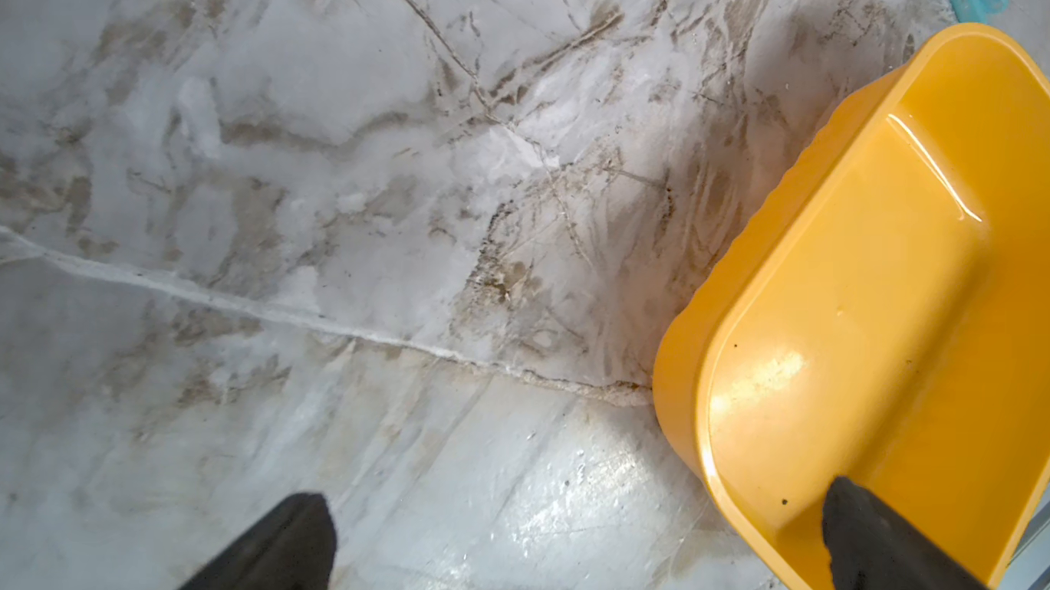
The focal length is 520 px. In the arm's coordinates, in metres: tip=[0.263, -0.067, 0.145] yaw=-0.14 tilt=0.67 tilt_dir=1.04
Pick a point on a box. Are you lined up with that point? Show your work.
Box: at (910, 303)
Where the gripper would land if lowered straight down: (489, 391)
Error right in the picture: about 0.236 m
Error up in the picture: about 0.034 m
Picture right, in the arm's axes = (cos(yaw), sin(yaw)) = (cos(-0.14), sin(-0.14)) = (0.990, -0.140)
Picture up, in the arm's axes = (-sin(yaw), cos(yaw)) = (0.140, 0.990)
Move = error right * picture right + error up * picture up = 0.236 * (0.990, -0.140) + 0.034 * (0.140, 0.990) = (0.238, 0.001) m
Goal = tip + move = (0.263, -0.067) + (0.238, 0.001) = (0.501, -0.066) m
Distance to move = sqrt(0.238^2 + 0.001^2) = 0.238 m
Lined up (within 0.02 m)? 0.238 >= 0.02, so no
